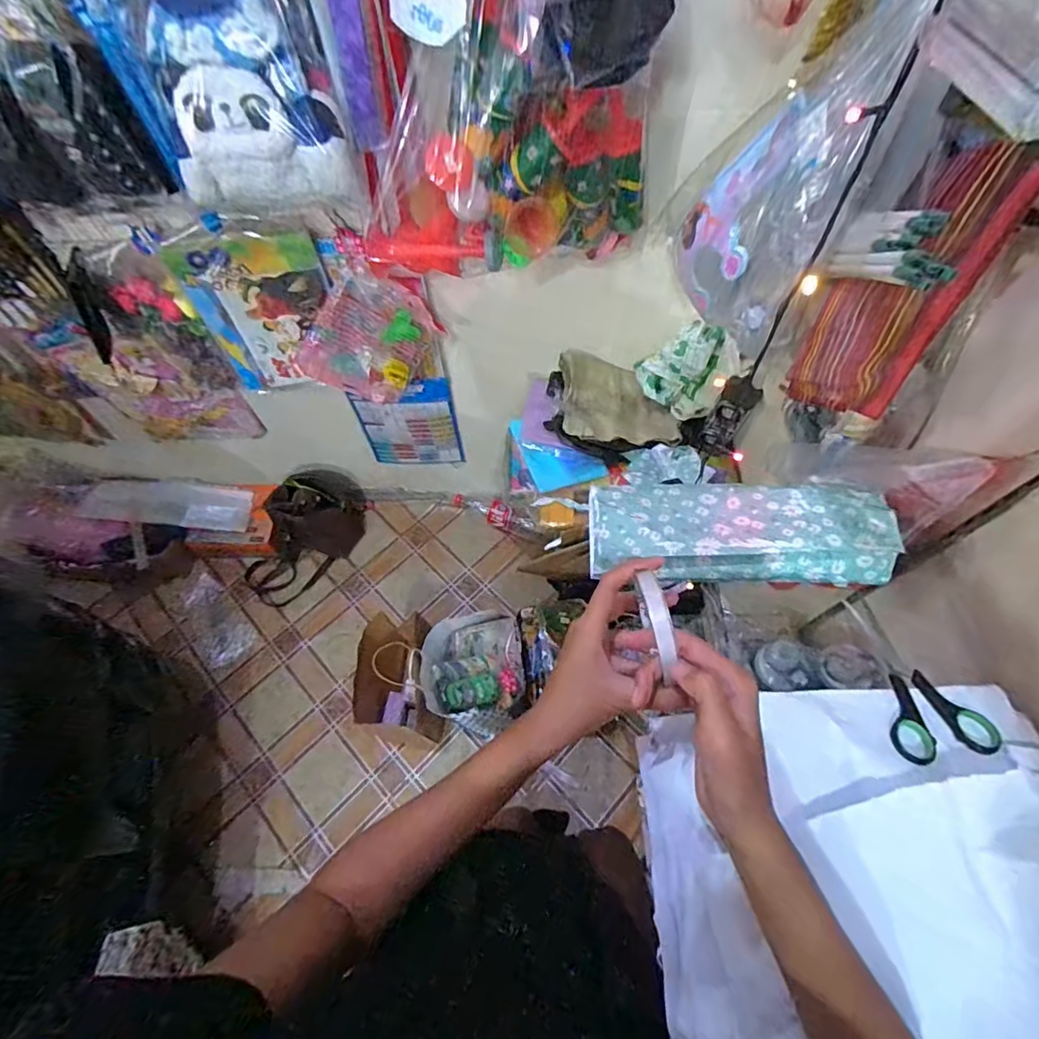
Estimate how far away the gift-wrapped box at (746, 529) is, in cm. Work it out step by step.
Endpoints: (589, 527), (902, 539)
True size ≈ 30.7 cm
Size in the image = sqrt((902 - 589)^2 + (539 - 527)^2) = 313 px
Focal length ≈ 510 px
Depth = focal length * true size / size in the image = 510 * 30.7 / 313 = 50.0 cm
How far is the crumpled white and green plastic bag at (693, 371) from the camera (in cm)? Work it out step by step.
Endpoints: (645, 396), (728, 333)
True size ≈ 20.7 cm
Size in the image = sqrt((728 - 645)^2 + (396 - 333)^2) = 104 px
Depth = focal length * true size / size in the image = 510 * 20.7 / 104 = 101.5 cm
